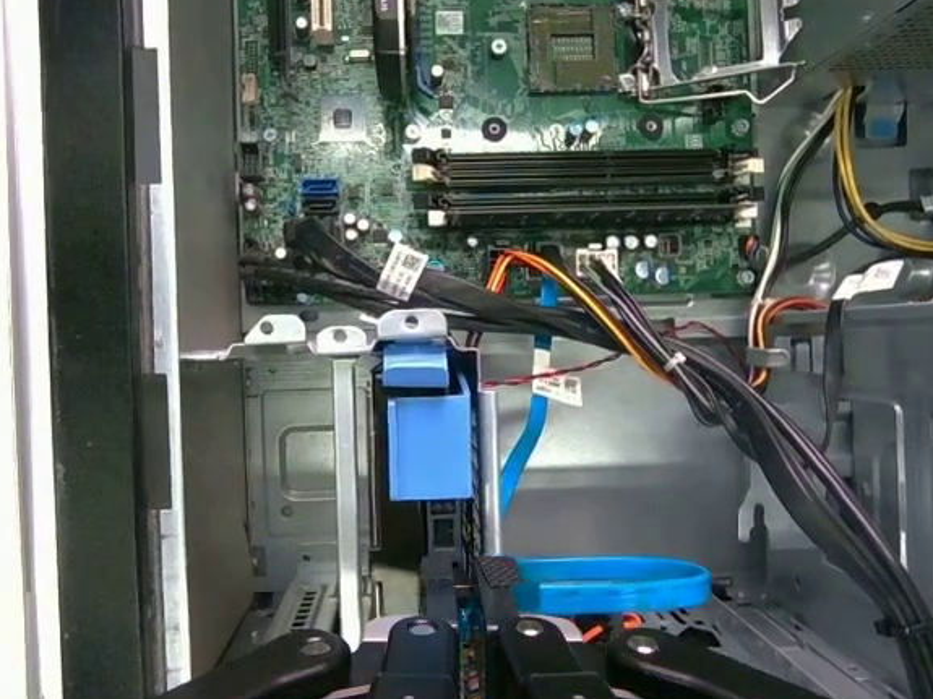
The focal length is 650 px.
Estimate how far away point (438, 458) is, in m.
0.16
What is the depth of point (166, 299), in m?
0.15
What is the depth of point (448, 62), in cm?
30.2
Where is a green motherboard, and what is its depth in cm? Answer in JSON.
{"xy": [518, 41], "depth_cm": 30.3}
